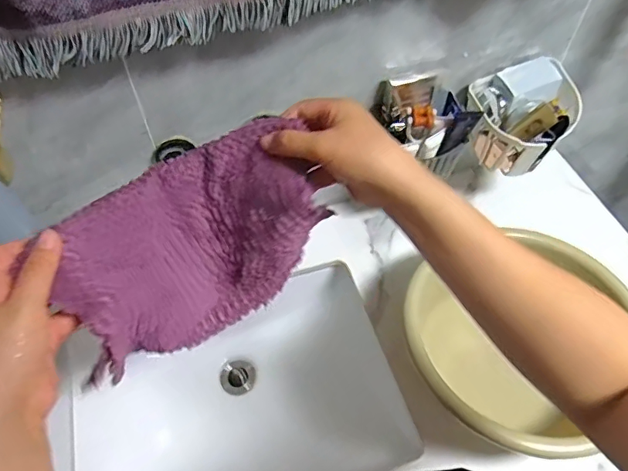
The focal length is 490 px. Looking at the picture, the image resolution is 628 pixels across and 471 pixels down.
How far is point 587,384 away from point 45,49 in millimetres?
512

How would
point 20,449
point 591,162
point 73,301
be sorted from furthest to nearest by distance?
point 591,162 → point 73,301 → point 20,449

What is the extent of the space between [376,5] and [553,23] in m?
0.277

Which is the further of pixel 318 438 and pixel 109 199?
pixel 318 438

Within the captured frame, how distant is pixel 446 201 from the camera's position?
35.4 cm

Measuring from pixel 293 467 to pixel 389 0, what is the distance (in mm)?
693

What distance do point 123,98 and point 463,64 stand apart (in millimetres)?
454

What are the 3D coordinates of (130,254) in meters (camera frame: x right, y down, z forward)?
(-0.140, 0.015, 0.370)

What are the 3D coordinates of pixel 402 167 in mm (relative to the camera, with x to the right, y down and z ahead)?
(63, -49, 358)

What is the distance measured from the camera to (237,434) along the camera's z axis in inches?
31.50

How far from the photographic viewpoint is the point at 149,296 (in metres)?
0.380

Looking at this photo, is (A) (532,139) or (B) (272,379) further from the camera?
(B) (272,379)

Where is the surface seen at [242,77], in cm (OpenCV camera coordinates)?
(-8.6, -18.7, 57.9)

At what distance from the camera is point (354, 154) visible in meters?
0.357

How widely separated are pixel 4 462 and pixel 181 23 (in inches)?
15.07

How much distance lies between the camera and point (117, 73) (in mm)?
520

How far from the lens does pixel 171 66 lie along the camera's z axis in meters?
0.537

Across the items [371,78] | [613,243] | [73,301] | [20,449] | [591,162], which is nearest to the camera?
[20,449]

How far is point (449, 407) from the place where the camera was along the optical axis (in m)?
0.540

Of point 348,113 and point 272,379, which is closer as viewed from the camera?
point 348,113

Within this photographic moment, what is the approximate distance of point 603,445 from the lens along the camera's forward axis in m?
0.345

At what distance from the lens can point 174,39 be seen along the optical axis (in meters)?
0.468

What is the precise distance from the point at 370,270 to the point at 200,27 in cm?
43.0
